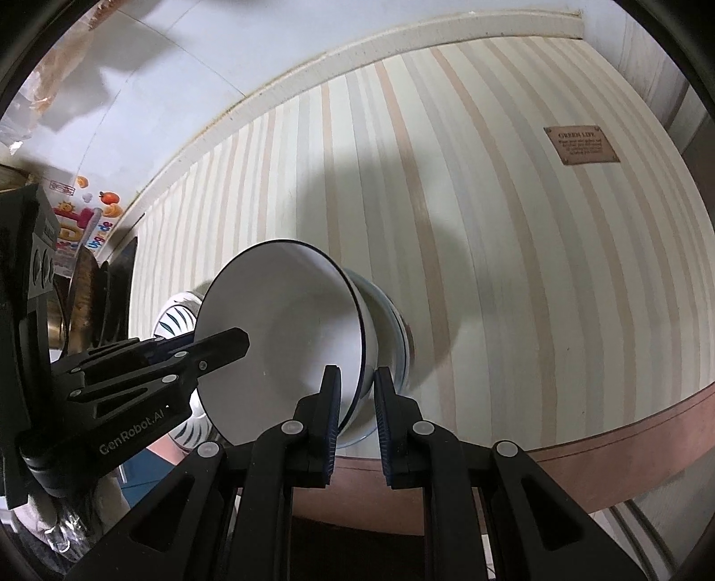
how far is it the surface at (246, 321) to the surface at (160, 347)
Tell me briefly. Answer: About 0.06 m.
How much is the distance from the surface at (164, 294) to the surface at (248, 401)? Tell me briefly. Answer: Estimated: 0.36 m.
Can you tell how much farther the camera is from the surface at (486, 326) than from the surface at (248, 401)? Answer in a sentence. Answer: That's about 0.03 m.
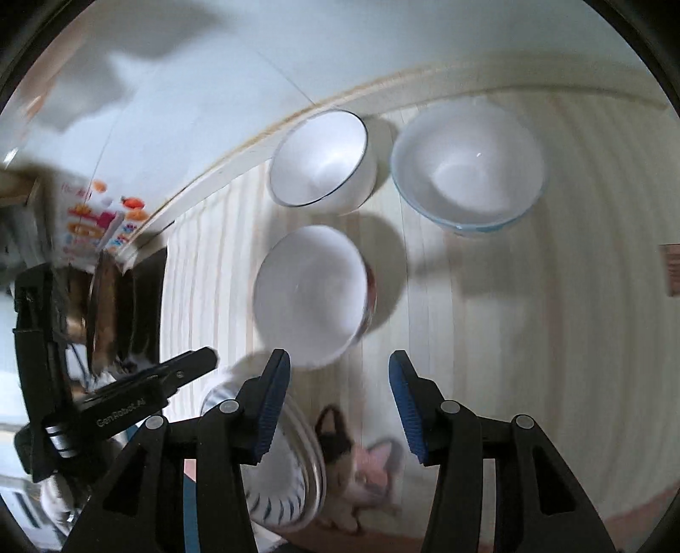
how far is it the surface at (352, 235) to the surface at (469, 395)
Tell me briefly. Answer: About 0.19 m.
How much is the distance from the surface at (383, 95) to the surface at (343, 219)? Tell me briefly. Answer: Estimated: 0.16 m.
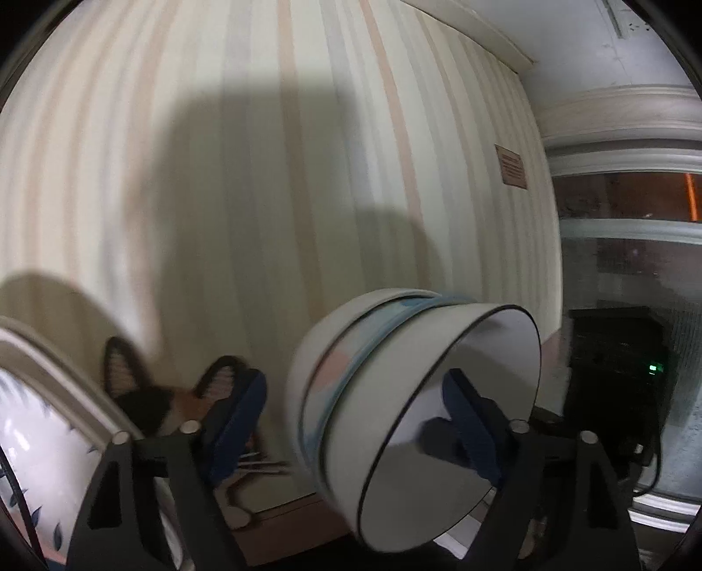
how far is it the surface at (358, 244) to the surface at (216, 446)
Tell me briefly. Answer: About 0.14 m.
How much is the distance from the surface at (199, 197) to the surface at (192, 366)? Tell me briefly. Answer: Estimated: 0.09 m.
